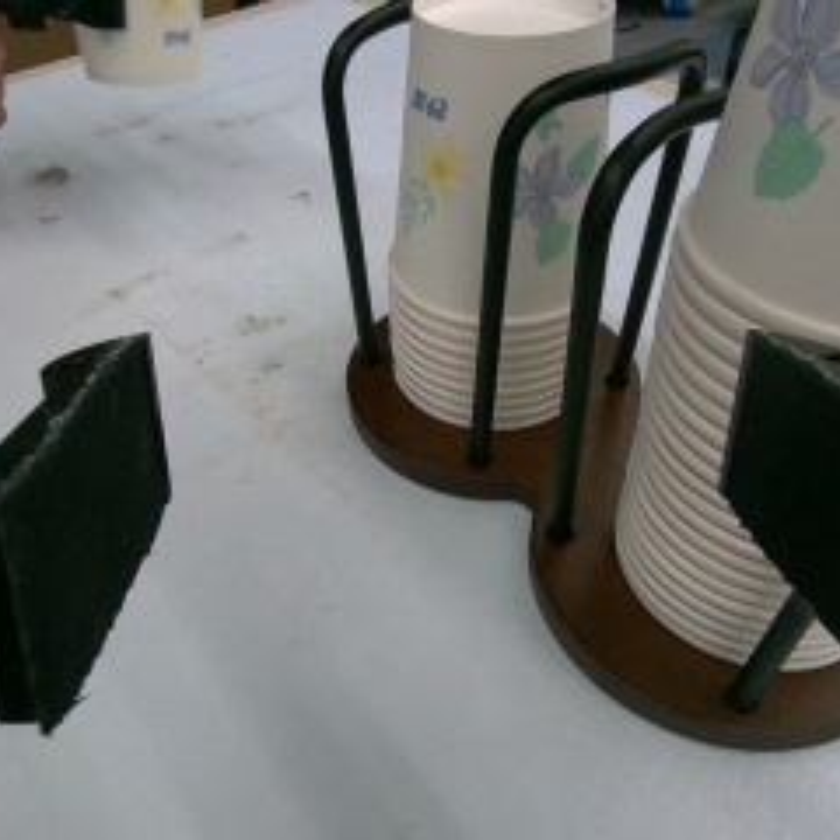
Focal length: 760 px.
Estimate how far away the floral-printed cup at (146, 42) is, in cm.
33.2
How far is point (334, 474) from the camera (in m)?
0.264
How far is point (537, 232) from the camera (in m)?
0.213
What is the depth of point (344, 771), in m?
0.190
